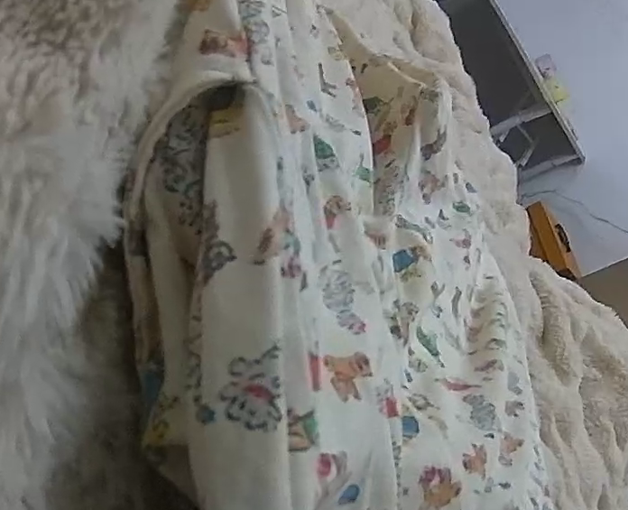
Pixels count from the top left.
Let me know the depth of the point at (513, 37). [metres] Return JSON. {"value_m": 1.98}
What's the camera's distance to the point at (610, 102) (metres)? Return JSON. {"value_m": 2.27}
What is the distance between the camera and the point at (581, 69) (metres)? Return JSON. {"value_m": 2.36}
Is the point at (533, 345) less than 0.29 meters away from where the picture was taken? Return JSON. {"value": false}
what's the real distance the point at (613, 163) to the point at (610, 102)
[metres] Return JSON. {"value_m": 0.25}
